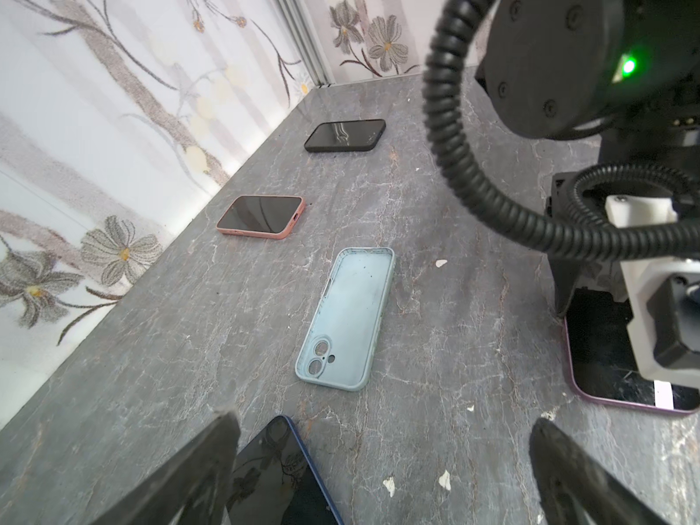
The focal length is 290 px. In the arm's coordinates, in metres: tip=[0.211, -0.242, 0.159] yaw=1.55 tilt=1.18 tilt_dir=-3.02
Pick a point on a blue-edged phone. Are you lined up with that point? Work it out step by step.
Blue-edged phone: at (281, 495)
Going straight down, the gripper lands at: (448, 476)
Offset right in the image ≈ -0.129 m
Offset up in the image ≈ -0.008 m
Image right, in the arm's axes = (cos(yaw), sin(yaw)) = (cos(1.55), sin(1.55)) = (0.021, 1.000)
Image up, in the arm's axes = (-sin(yaw), cos(yaw)) = (-1.000, 0.021)
Move = offset right × image right + offset up × image up = -0.129 × (0.021, 1.000) + (-0.008) × (-1.000, 0.021) = (0.005, -0.129) m
Goal = tip + move = (0.211, -0.242) + (0.005, -0.129) = (0.216, -0.371) m
Length of the move = √(0.005² + (-0.129)²) = 0.129 m
Lined up (within 0.02 m)? 0.129 ≥ 0.02, so no
